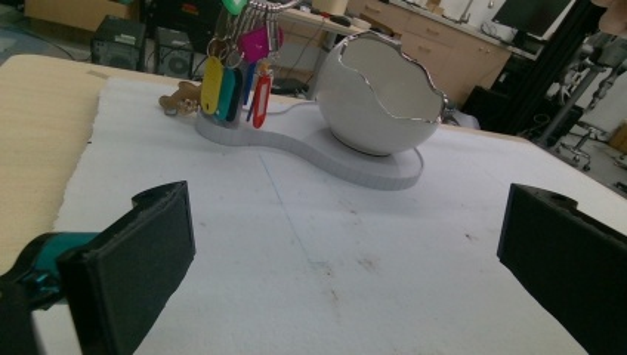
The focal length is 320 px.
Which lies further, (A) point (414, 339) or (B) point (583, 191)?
(B) point (583, 191)

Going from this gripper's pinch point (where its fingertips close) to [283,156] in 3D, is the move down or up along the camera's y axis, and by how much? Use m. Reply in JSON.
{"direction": "up", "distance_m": 0.028}

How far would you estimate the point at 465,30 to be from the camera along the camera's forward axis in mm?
2709

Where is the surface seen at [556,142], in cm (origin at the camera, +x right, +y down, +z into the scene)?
(259.9, -37.1, 340.5)

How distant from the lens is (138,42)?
1.300 m

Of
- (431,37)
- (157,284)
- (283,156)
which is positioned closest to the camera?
(157,284)

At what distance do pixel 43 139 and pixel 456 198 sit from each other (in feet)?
1.263

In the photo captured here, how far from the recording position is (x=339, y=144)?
0.338 meters

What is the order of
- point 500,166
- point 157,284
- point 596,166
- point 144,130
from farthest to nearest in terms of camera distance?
point 596,166 → point 500,166 → point 144,130 → point 157,284

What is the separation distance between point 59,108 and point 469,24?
3422 millimetres

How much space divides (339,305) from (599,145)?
179.25 inches

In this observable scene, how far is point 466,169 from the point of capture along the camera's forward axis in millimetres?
439

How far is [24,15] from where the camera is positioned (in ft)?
6.744

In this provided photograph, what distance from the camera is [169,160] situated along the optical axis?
0.248 meters

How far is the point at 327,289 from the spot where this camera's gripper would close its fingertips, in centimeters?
10.0

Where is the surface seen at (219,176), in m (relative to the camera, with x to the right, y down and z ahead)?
(-0.073, -0.001, 0.251)

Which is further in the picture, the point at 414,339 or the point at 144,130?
the point at 144,130

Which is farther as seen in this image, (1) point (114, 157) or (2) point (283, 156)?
(2) point (283, 156)

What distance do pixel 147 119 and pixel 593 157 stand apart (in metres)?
4.478

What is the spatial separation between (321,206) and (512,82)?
3.589 m

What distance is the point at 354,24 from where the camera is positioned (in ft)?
5.426

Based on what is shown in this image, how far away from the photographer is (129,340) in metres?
0.059

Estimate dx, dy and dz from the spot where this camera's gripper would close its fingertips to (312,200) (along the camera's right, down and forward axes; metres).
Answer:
(-0.010, 0.011, 0.150)

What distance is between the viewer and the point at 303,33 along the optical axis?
2346mm

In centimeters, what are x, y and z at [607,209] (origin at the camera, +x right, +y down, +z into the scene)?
(45.5, 4.9, 49.4)

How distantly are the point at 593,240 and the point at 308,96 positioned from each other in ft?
7.200

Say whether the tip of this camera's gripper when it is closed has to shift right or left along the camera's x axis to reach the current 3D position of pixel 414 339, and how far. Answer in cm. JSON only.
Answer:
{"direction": "right", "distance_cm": 4.8}
